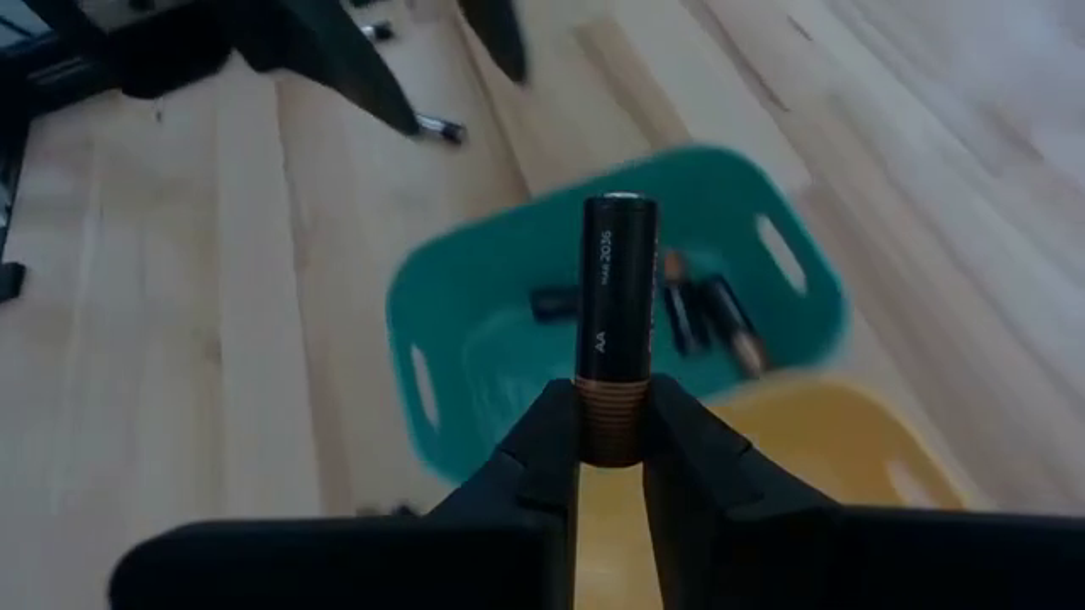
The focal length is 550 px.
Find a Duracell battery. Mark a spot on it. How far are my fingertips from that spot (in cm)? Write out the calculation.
Where the fingertips would meet: at (600, 401), depth: about 10.9 cm
Duracell battery: at (619, 243), depth: about 9.7 cm
Forward = object depth - fingertip depth = 9.7 - 10.9 = -1.2 cm
Right of the fingertips: about 0.2 cm
Down from the fingertips: about -3.0 cm
Distance = sqrt(forward^2 + right^2 + down^2) = sqrt((-1.2)^2 + 0.2^2 + (-3.0)^2) = 3.2 cm
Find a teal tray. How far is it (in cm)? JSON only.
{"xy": [477, 356], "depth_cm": 26.0}
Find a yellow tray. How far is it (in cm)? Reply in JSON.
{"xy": [819, 426], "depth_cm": 18.8}
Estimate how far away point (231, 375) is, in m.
0.286
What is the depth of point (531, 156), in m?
0.316
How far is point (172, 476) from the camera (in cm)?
26.5
